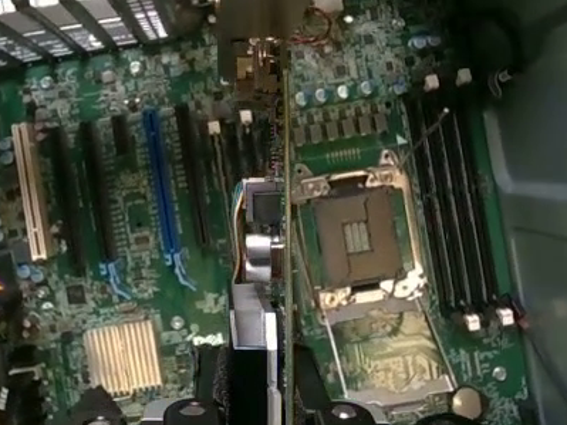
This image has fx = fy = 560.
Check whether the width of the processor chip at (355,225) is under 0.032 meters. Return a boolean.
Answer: False
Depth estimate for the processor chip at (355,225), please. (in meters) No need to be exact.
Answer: Roughly 0.35 meters from the viewpoint.
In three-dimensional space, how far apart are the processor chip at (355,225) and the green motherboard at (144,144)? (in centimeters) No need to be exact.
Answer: Looks like 14 centimeters.
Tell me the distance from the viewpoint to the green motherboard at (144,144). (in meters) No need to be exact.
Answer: The camera is 0.36 meters from the green motherboard at (144,144).
